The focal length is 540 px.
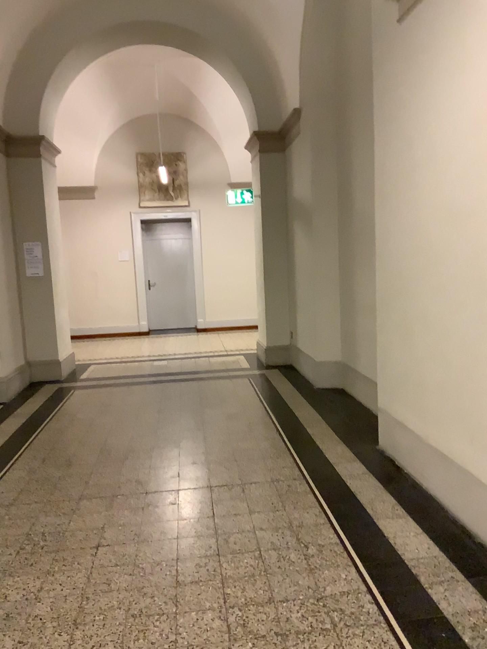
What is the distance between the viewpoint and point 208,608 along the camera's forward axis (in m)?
2.19

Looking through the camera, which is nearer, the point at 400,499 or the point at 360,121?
the point at 400,499

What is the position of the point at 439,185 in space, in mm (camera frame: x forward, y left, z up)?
(2865, -1041, 701)

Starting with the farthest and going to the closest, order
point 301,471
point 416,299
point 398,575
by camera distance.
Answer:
point 301,471, point 416,299, point 398,575

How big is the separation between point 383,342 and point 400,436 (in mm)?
649

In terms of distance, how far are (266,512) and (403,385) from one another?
1.27 metres

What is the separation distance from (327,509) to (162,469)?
1.21 m

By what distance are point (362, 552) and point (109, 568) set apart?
1179 mm

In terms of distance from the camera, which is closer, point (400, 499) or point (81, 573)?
point (81, 573)

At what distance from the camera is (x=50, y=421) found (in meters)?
4.81

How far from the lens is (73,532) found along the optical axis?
9.31 ft

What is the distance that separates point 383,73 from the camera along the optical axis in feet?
12.0

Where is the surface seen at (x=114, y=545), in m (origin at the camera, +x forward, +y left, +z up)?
(2.69, 0.64, -1.13)

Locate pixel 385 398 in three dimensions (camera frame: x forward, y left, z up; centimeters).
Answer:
(387, -102, -58)

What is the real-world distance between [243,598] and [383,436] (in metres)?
1.89

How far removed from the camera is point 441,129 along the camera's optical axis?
2799 millimetres

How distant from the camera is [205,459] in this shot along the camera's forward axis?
3.80 m

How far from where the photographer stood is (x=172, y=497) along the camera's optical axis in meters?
3.22

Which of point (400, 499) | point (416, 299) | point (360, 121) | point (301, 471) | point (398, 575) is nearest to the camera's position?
point (398, 575)

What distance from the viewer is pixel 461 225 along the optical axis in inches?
103

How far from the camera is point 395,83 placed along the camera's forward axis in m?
3.39

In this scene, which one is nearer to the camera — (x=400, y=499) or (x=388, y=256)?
(x=400, y=499)

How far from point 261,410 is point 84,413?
1.64 metres
